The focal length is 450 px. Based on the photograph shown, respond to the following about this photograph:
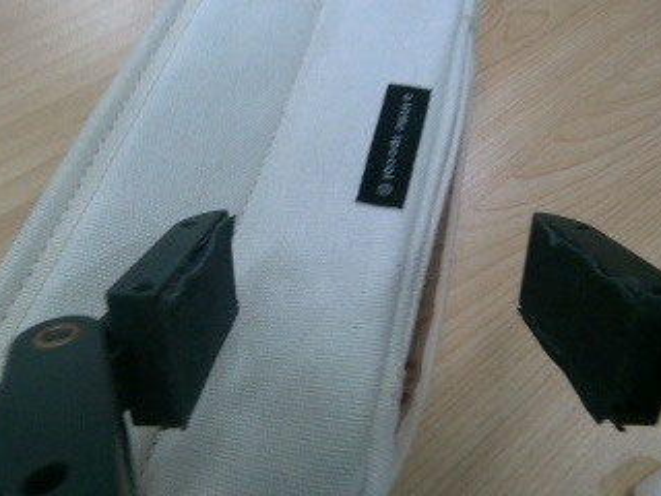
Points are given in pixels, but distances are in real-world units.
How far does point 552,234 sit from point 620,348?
0.027m

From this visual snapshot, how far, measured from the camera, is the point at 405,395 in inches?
5.53

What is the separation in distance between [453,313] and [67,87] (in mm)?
167

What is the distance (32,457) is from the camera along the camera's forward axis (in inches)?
1.98

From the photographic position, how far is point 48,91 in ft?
0.570

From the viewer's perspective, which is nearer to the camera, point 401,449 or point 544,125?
point 401,449

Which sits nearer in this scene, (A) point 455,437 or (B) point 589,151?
(A) point 455,437

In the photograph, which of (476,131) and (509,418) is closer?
(509,418)

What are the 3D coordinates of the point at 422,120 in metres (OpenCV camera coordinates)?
(0.036, -0.049, 0.173)

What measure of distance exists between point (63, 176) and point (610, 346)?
6.50 inches

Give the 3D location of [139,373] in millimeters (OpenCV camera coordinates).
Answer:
(-32, 21, 76)

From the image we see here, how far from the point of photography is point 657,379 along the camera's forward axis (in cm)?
7.1

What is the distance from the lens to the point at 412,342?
0.476 ft

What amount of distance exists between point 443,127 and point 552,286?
98 millimetres

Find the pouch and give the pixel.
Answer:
(306, 257)

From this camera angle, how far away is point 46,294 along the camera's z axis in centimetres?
13.6

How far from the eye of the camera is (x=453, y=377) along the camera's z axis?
0.145m

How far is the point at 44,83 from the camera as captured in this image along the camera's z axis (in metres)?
0.175

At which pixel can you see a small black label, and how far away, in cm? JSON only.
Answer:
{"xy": [393, 145], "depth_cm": 16.9}
